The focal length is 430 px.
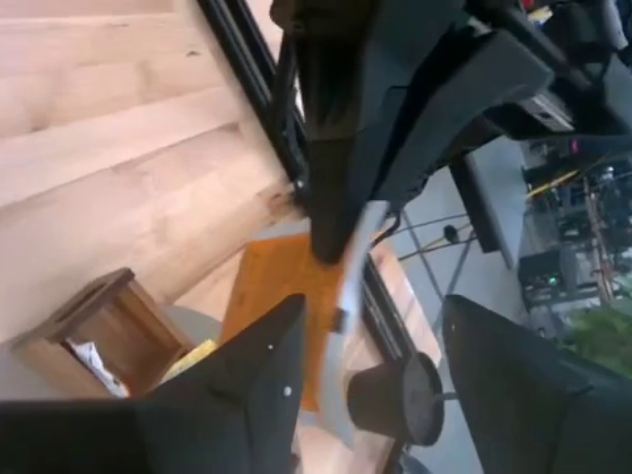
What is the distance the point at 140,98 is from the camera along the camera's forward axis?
1.477 feet

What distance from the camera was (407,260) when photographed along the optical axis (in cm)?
276.6

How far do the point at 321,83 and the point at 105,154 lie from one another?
1.112ft

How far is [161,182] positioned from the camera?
444 millimetres

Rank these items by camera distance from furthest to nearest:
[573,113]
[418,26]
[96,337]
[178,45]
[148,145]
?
1. [178,45]
2. [148,145]
3. [96,337]
4. [573,113]
5. [418,26]

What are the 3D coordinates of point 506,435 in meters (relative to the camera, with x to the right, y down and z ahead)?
(0.034, 0.036, 0.074)

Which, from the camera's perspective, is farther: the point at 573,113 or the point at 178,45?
the point at 178,45

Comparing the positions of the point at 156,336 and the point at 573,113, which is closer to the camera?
the point at 573,113

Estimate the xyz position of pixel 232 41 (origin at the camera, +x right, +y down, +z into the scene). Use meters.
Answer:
(-0.109, -0.256, 0.567)

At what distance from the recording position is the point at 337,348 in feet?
0.370

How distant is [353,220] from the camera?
12.2 centimetres

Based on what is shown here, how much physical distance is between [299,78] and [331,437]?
508 mm

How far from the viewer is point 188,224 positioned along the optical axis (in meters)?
0.457

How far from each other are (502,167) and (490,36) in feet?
3.420

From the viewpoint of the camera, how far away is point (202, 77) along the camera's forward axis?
0.527m

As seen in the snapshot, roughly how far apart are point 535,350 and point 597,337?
42.5 cm

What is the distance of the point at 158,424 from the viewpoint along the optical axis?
0.035m

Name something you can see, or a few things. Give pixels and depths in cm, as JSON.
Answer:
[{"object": "pale strip", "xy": [354, 263], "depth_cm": 12.0}]
